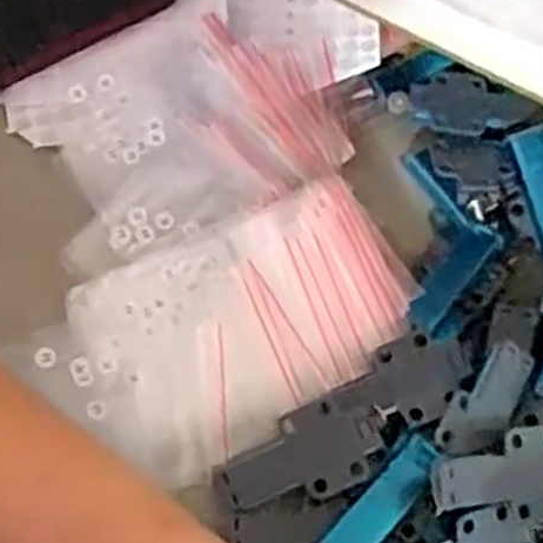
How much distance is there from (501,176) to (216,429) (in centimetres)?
21.2

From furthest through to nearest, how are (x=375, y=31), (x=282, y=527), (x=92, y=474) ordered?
(x=375, y=31)
(x=282, y=527)
(x=92, y=474)

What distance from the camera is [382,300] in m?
0.470

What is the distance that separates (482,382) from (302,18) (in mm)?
248

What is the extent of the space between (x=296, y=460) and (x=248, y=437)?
0.088 feet

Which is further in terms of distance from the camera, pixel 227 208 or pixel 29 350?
pixel 227 208

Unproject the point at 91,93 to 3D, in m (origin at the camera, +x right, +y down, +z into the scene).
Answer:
(-0.101, -0.100, 0.501)

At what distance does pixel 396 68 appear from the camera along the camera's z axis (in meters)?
0.540

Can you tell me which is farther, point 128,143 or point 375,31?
point 375,31

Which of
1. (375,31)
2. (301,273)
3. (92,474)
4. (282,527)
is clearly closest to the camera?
(92,474)

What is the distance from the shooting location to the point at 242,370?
0.446 metres

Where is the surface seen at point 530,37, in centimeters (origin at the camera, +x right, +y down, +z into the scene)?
(11.5, -10.5, 42.6)

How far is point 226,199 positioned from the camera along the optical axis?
497mm

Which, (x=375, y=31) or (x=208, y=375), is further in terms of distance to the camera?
(x=375, y=31)

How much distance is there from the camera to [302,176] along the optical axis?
0.515 meters

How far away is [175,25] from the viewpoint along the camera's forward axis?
53.2cm

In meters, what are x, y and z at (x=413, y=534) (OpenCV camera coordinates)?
(0.064, 0.120, 0.420)

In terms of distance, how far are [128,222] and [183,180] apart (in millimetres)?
42

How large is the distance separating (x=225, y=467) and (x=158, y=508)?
0.087 meters

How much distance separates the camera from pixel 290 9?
1.815 ft

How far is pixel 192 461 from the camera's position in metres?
0.427

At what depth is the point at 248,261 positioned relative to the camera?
1.535 feet

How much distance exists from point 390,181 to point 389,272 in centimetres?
6.7
